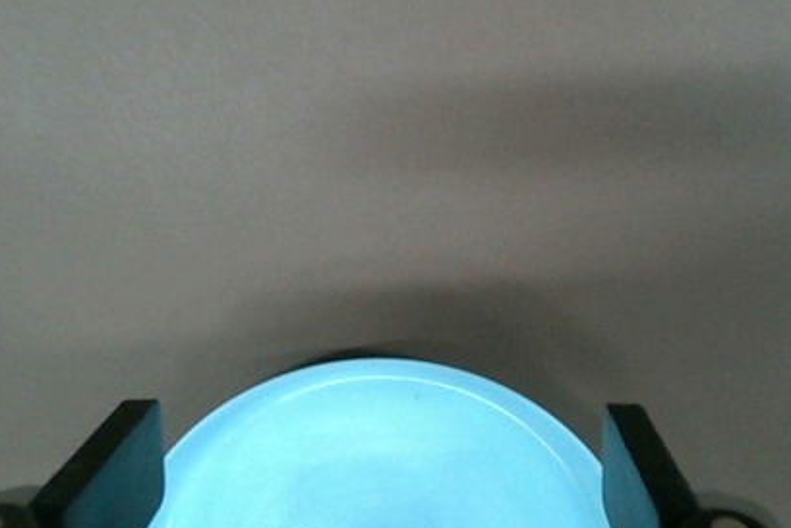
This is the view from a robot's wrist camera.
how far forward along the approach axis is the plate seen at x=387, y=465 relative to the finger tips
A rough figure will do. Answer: 10 centimetres
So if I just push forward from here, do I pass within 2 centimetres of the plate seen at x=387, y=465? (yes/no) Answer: no
